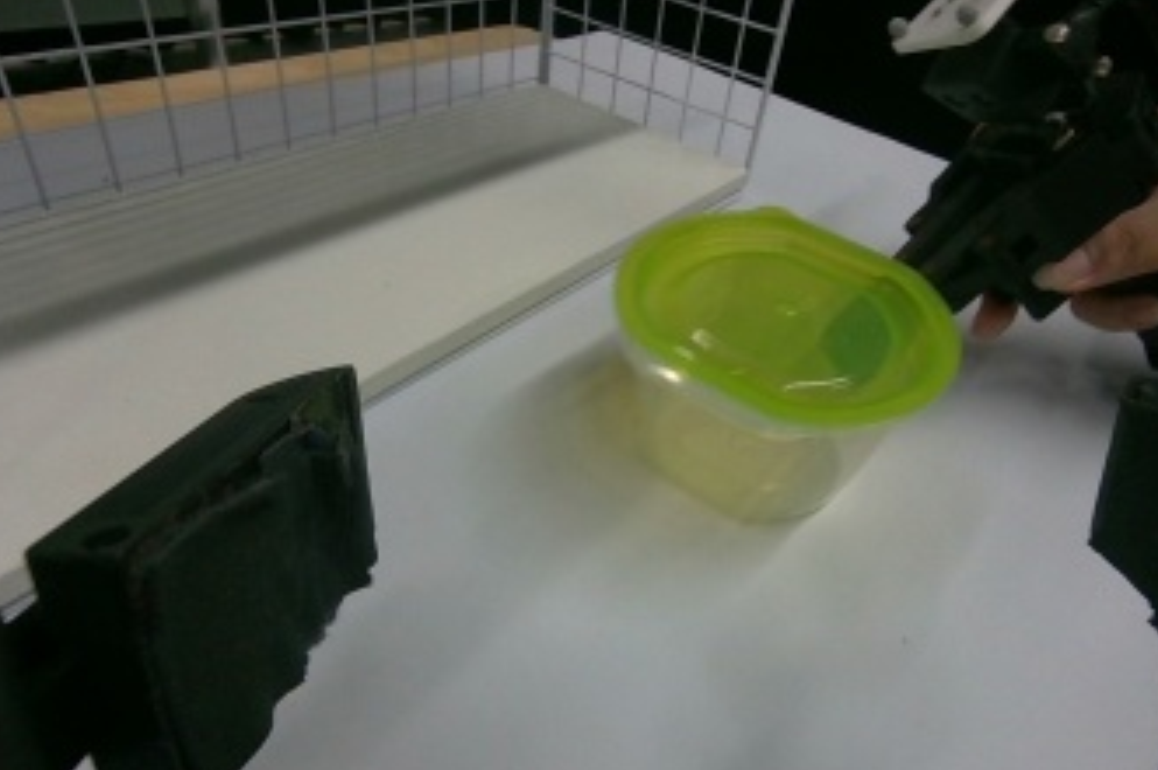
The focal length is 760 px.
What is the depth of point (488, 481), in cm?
23.6
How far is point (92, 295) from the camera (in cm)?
25.0
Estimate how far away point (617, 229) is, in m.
0.35
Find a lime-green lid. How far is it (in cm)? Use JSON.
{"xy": [788, 316], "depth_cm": 25.8}
